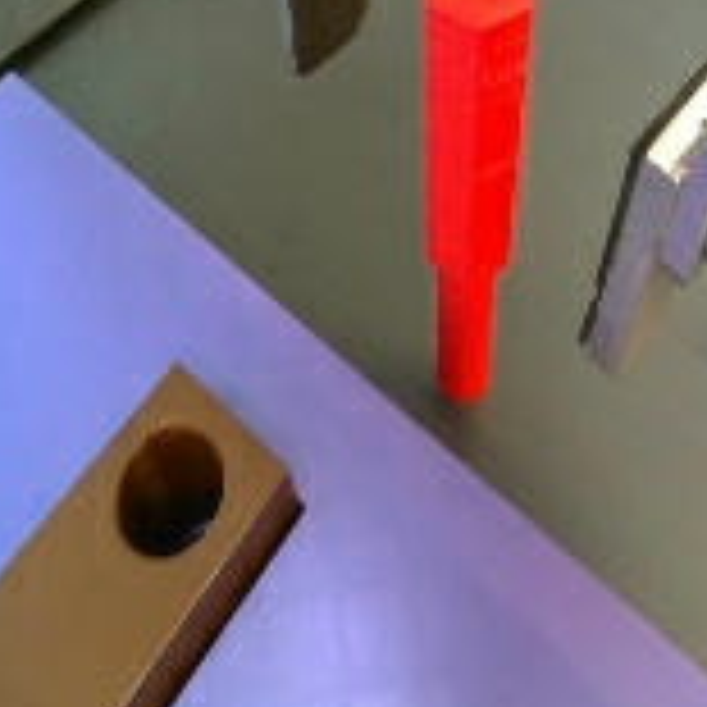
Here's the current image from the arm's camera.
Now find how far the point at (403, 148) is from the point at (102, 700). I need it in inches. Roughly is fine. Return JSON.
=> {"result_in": 7}
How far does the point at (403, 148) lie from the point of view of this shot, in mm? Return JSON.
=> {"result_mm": 252}
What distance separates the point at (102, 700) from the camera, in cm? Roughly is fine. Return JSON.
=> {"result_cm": 11}
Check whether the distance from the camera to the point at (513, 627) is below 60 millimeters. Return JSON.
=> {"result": false}
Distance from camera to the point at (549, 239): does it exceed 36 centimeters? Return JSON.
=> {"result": false}
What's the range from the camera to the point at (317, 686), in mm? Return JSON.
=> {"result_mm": 121}
